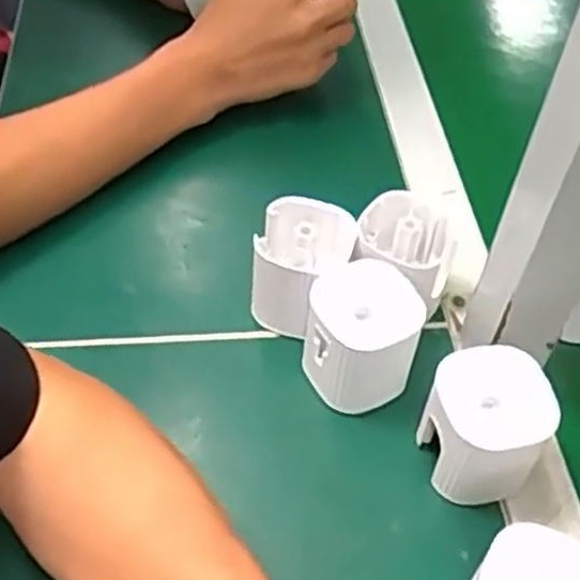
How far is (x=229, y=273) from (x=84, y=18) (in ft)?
1.028

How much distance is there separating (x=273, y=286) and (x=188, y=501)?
0.146 meters

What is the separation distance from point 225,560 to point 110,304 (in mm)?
271

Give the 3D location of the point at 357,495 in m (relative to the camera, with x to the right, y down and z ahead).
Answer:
(0.035, 0.106, 0.414)

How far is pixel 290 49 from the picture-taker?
0.569 m

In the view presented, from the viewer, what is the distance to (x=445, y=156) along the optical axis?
0.597 meters

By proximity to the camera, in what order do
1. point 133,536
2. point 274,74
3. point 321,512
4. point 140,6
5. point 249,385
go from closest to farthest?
1. point 133,536
2. point 321,512
3. point 249,385
4. point 274,74
5. point 140,6

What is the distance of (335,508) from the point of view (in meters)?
0.413

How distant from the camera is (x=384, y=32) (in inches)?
28.80

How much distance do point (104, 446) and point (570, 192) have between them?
0.233 meters

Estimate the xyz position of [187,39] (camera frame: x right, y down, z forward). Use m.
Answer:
(-0.075, -0.185, 0.584)

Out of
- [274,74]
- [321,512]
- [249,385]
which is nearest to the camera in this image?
[321,512]

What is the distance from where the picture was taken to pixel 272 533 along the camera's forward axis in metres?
0.411

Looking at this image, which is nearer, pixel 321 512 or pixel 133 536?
pixel 133 536

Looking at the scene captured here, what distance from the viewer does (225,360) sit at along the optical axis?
0.465m

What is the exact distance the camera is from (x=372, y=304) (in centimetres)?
42.6

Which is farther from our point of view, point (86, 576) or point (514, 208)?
point (514, 208)

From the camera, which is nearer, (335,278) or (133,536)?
(133,536)

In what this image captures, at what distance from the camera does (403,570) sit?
0.395 metres

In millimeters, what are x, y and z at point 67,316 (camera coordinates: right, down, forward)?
(-152, 18, 548)

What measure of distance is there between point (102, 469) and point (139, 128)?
0.316 metres

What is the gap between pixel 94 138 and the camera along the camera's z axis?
1.866ft

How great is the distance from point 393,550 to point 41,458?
17.7 centimetres
